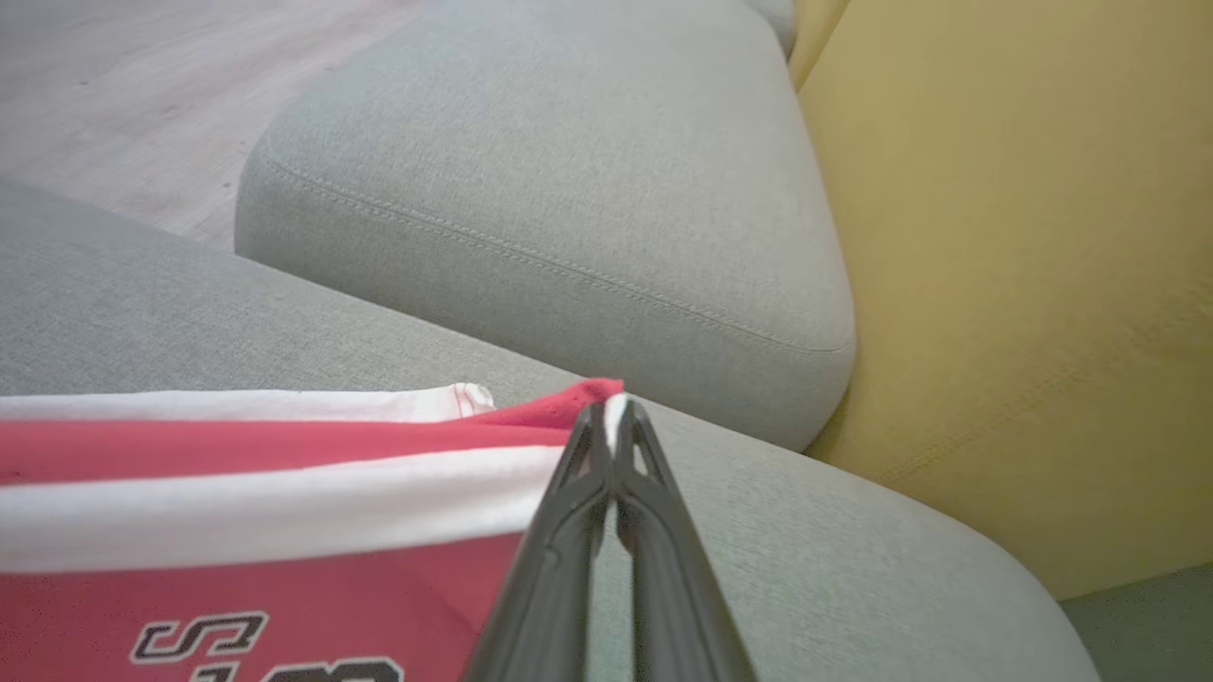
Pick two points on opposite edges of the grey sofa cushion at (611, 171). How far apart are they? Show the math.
True span ≈ 53.2 cm
Opposite edges: (336, 74), (838, 251)
Apparent span = √((838 − 336)² + (251 − 74)²) = 532 px
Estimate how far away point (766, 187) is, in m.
0.520
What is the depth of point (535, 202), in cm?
37.9
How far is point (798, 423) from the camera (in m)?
0.448
